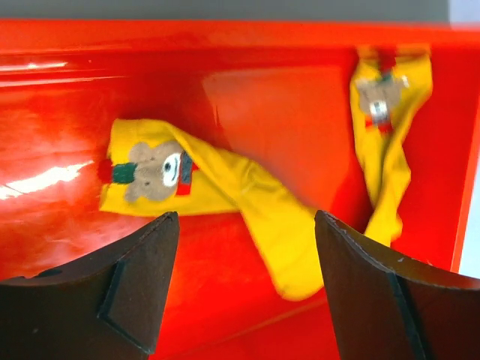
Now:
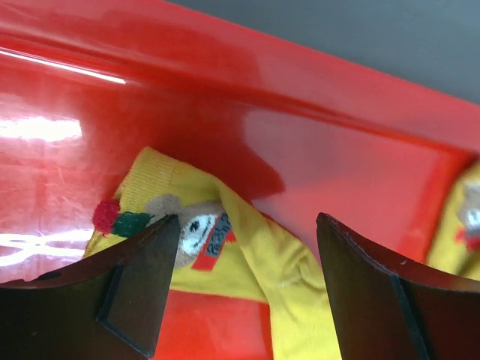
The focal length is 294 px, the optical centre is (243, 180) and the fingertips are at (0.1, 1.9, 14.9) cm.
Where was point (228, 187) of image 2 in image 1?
[175, 127]
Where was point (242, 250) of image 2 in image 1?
[204, 171]
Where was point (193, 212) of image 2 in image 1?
[161, 153]
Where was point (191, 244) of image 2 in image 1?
[170, 180]
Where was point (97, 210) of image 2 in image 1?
[99, 170]
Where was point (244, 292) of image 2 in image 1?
[219, 205]
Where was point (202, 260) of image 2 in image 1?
[181, 188]
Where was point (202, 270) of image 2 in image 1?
[183, 195]
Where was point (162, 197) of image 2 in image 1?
[136, 146]
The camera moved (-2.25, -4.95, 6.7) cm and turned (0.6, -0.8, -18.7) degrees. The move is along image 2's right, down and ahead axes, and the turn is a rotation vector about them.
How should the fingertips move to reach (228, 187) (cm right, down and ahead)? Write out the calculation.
Match in image 1: (175, 127)
Lens distortion: small
With the camera's turn undone = (175, 127) rotated by (-0.6, 0.8, 18.7) degrees = (199, 112)
Shift in y = 112 - 187 = -75 px
Pixels from centre = 112 - 180 = -68 px
Depth = (focal length * move down - pixels from centre * move ahead) / shift = (294 * (-4.95) - (-68) * 6.7) / (-75) = (-1455.3 - (-455.6)) / (-75) = -999.7 / (-75) = 13.3 cm
Right of the camera = (x - centre x) * depth / focal length = (228 - 243) * 13.3 / 294 = -0.7 cm
Down from the camera = (y - centre y) * depth / focal length = (187 - 180) * 13.3 / 294 = 0.3 cm
Offset = (right, down, depth) - fingertips = (-0.7, 0.3, 13.3) - (0.1, 1.9, 14.9) = (-0.8, -1.6, -1.6) cm
Would closing now pinch that exact spot? no
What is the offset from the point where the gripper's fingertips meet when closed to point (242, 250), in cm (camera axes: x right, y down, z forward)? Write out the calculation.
Match in image 1: (204, 171)
Lens distortion: small
With the camera's turn undone = (204, 171) rotated by (-0.6, 0.8, 18.7) degrees = (213, 163)
Shift in y = 163 - 250 = -87 px
Pixels from centre = 163 - 180 = -17 px
Depth = (focal length * move down - pixels from centre * move ahead) / shift = (294 * (-4.95) - (-17) * 6.7) / (-87) = (-1455.3 - (-113.9)) / (-87) = -1341.4 / (-87) = 15.4 cm
Right of the camera = (x - centre x) * depth / focal length = (242 - 243) * 15.4 / 294 = -0.1 cm
Down from the camera = (y - centre y) * depth / focal length = (250 - 180) * 15.4 / 294 = 3.7 cm
Offset = (right, down, depth) - fingertips = (-0.1, 3.7, 15.4) - (0.1, 1.9, 14.9) = (-0.2, 1.8, 0.5) cm
Would closing now pinch that exact spot? maybe
